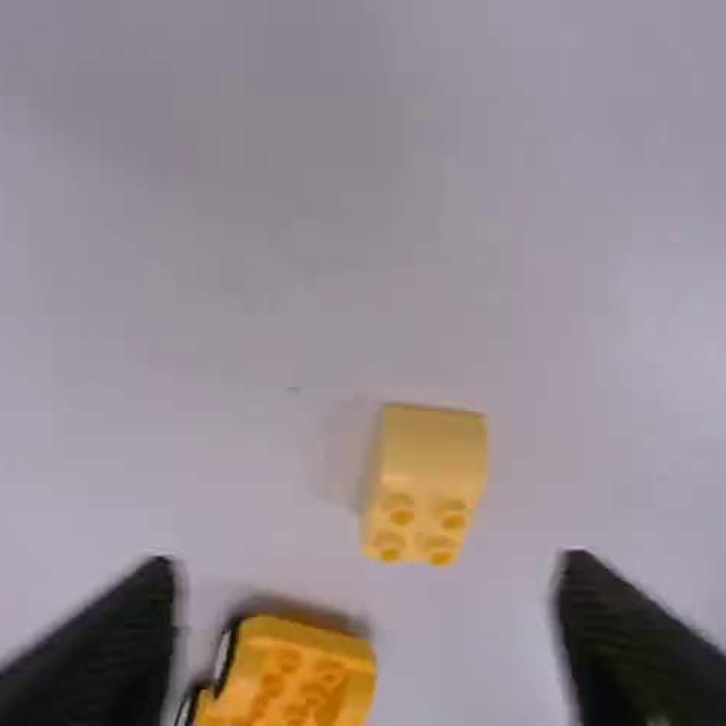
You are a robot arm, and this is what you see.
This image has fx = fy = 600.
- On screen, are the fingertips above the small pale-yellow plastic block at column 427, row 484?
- no
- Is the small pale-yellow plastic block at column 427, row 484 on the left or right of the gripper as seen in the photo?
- right
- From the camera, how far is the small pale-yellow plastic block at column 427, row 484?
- 170 millimeters
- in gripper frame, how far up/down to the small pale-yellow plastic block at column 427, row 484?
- down 31 millimeters
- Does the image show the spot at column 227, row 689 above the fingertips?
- no
